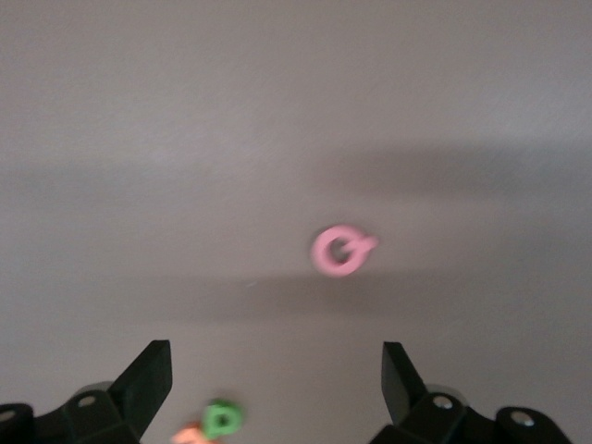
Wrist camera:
Say how far the tool tip is from the green letter at pixel [221, 418]. I need it in meters. Roughly is fine.
About 0.15 m from the green letter at pixel [221, 418].
How much lateral travel brings the tool tip in line with the pink letter at pixel [340, 252] (meters)? Roughly is fine.
0.04 m right to line up with the pink letter at pixel [340, 252].
How far forward until the jaws are level with the pink letter at pixel [340, 252] (meters)? Roughly is fine.
Approx. 0.08 m.
Does the hand have to go higher or lower in its camera image to point at the pink letter at pixel [340, 252]?
Direction: up.
